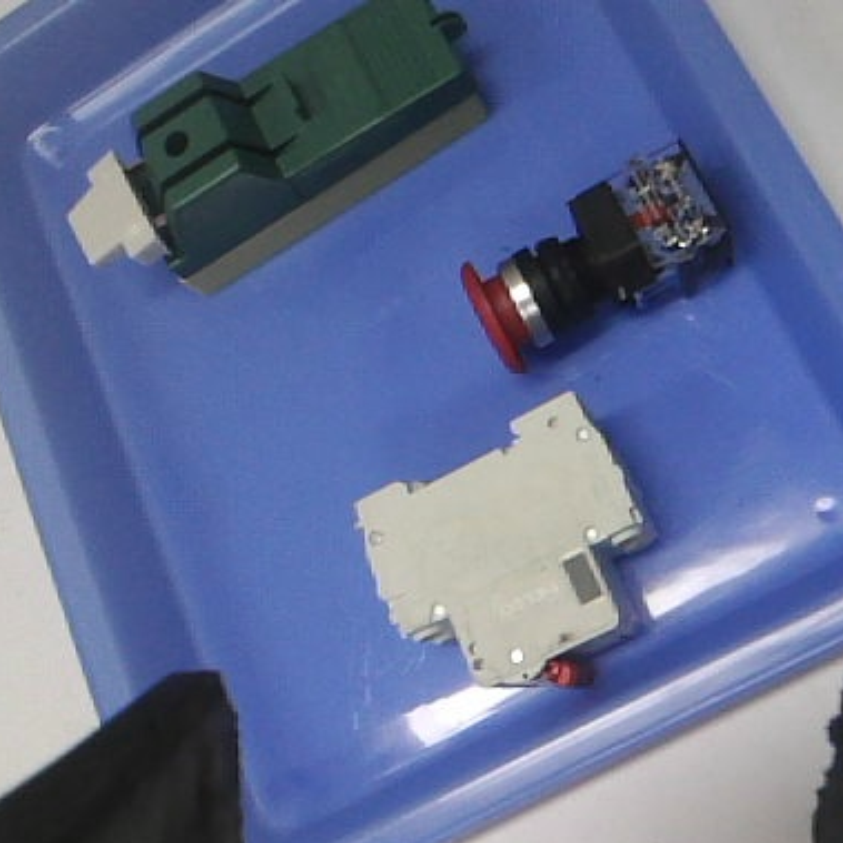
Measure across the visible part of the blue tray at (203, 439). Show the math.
Physical size ≈ 26.0 cm
Opposite edges: (39, 522), (793, 150)
Size in pixels = √((793 − 39)² + (522 − 150)²) = 841 px
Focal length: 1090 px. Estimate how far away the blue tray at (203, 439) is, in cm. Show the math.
Depth = focal length × physical size / size in pixels = 1090 × 26.0 / 841 = 33.7 cm
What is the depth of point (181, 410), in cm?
37.9
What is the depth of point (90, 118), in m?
0.417
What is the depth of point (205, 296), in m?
0.385
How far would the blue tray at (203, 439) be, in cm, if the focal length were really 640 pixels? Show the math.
Depth = focal length × physical size / size in pixels = 640 × 26.0 / 841 = 19.8 cm
